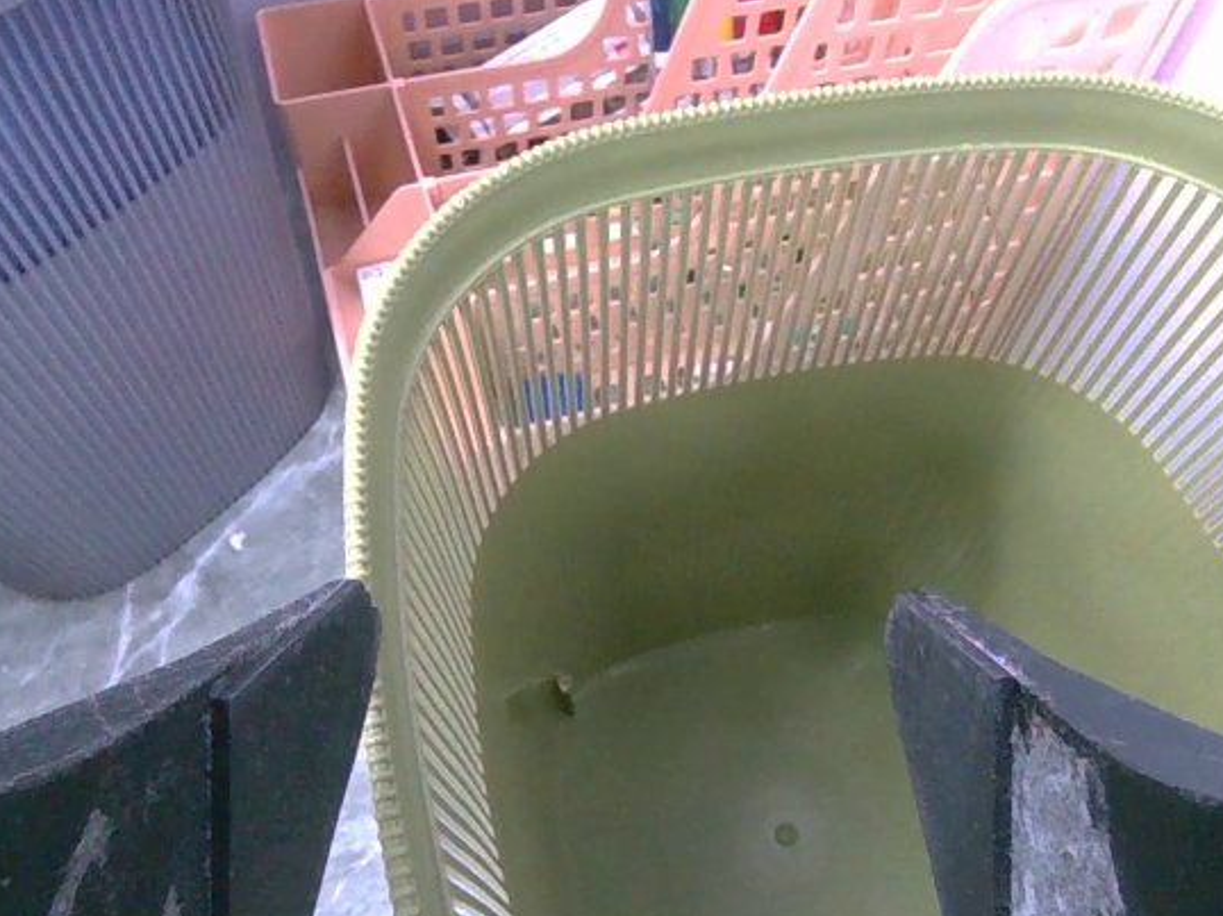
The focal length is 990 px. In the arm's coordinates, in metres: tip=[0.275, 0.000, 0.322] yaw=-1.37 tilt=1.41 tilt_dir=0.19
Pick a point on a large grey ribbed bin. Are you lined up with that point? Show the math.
Large grey ribbed bin: pixel (3, 319)
Where the gripper would land, going straight down: (614, 905)
Error right in the image ≈ -0.209 m
Error up in the image ≈ 0.154 m
Image right, in the arm's axes = (cos(yaw), sin(yaw)) = (cos(-1.37), sin(-1.37)) = (0.199, -0.980)
Image up, in the arm's axes = (-sin(yaw), cos(yaw)) = (0.980, 0.199)
Move = error right · image right + error up · image up = -0.209 · (0.199, -0.980) + 0.154 · (0.980, 0.199) = (0.109, 0.235) m
New position = tip + move = (0.275, 0.000) + (0.109, 0.235) = (0.384, 0.235) m
Distance to move = √(0.109² + 0.235²) = 0.259 m
Lined up (within 0.02 m)? 0.259 ≥ 0.02, so no
